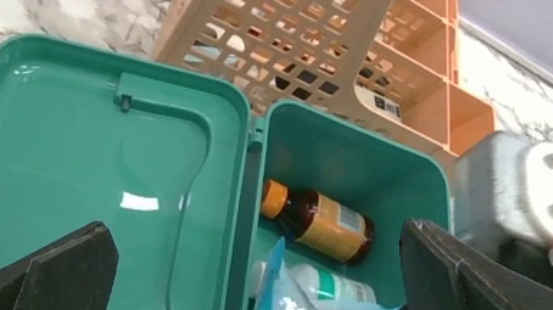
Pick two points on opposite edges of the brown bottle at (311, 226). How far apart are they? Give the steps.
Physical size ≈ 4.3 cm
Endpoints: (303, 244), (327, 197)
Size in the image = √((327 - 303)² + (244 - 197)²) = 53 px
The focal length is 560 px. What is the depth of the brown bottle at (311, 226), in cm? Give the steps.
Depth = focal length × physical size / size in the image = 560 × 4.3 / 53 = 45.4 cm
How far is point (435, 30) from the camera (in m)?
0.587
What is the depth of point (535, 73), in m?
0.817
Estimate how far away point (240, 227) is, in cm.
32.6
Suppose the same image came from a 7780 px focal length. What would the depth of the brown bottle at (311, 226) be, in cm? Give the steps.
Depth = focal length × physical size / size in the image = 7780 × 4.3 / 53 = 631.2 cm
